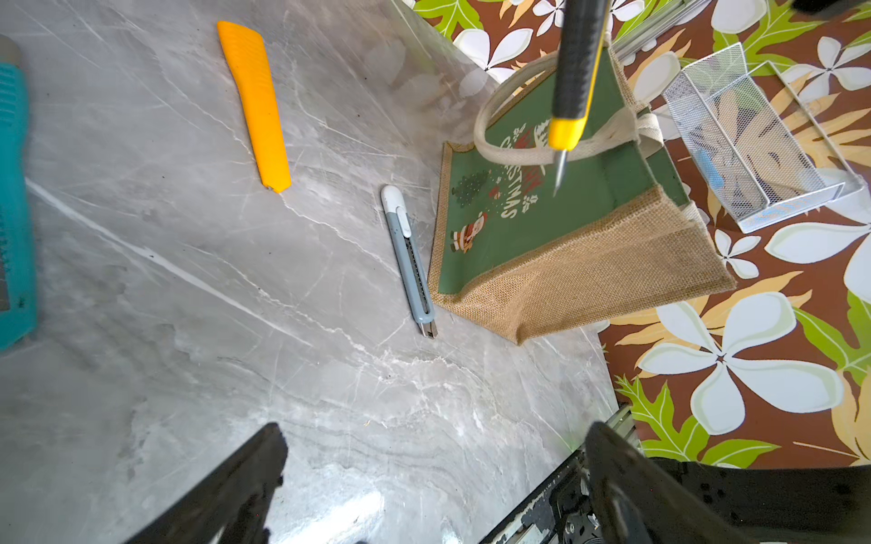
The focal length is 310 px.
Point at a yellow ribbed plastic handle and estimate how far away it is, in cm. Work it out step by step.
Pixel: (243, 46)
Edges: (243, 109), (276, 99)
Apparent size = sqrt((276 - 243)^2 + (109 - 99)^2) = 34 px
Physical size ≈ 2.8 cm
Distance from the camera = focal length * physical size / apparent size = 310 * 2.8 / 34 = 25.5 cm
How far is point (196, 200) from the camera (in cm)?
21.7
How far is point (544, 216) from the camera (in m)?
0.274
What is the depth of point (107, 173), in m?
0.188
